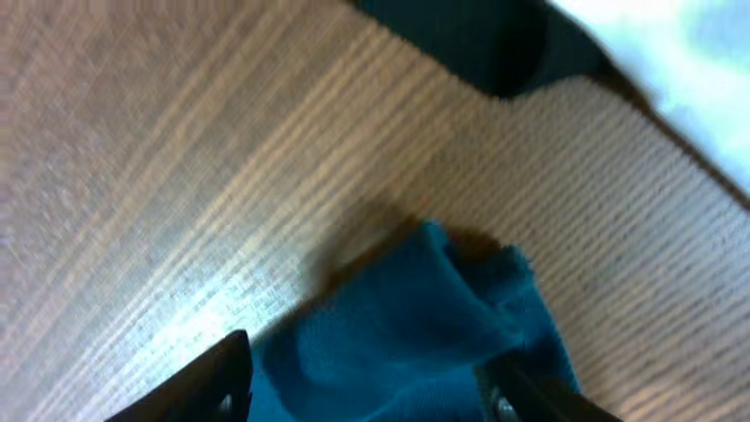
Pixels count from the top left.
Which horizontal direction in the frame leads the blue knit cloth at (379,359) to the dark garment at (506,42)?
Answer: right
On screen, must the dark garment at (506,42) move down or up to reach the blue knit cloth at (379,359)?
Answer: down
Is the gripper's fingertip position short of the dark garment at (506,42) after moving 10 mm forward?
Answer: yep
